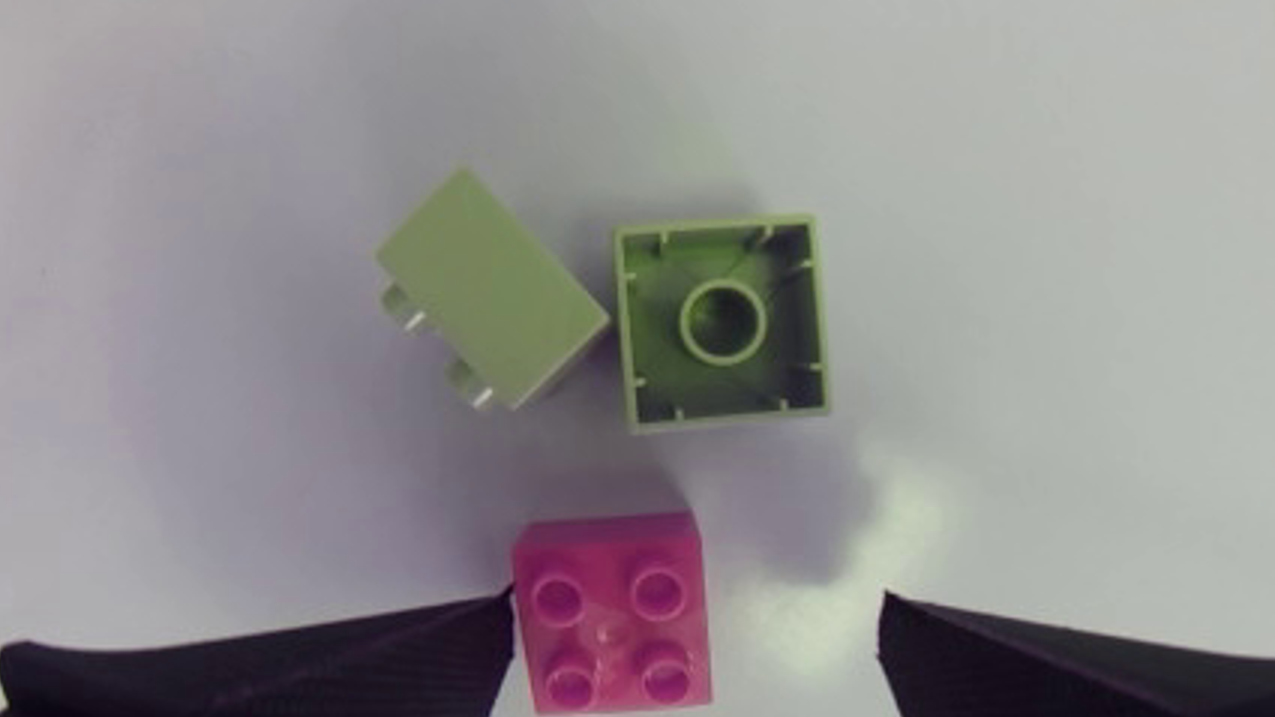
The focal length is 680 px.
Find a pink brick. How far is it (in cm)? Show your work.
Location: (607, 574)
Edges: (519, 621), (702, 608)
Size in the image = √((702 − 519)² + (621 − 608)²) = 183 px
Real size ≈ 3.0 cm
Depth = focal length × real size ÷ size in the image = 680 × 3.0 ÷ 183 = 11.1 cm
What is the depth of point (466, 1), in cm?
11.1
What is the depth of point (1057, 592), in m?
0.137
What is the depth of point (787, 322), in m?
0.108
